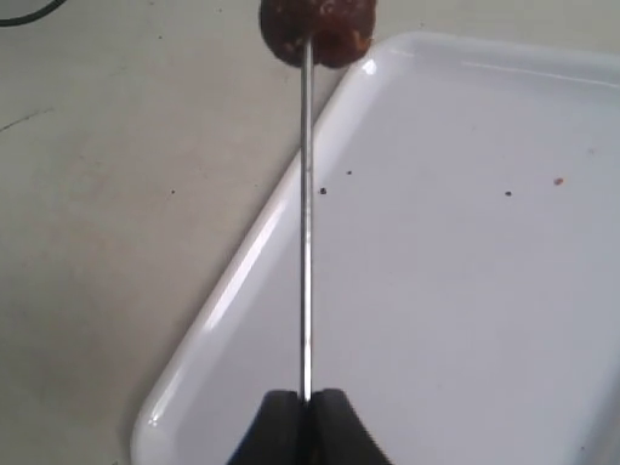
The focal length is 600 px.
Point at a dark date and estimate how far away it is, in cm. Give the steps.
Position in the image: (337, 24)
Opposite edges: (262, 33), (371, 33)
Size in the image = 371 - 262 = 109 px
True size ≈ 2.0 cm
Distance from the camera = focal length · true size / size in the image = 600 · 2.0 / 109 = 11.0 cm
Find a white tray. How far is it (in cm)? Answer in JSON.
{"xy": [501, 333], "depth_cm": 23.3}
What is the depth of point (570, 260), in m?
0.233
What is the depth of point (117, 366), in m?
0.320
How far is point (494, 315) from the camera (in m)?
0.238
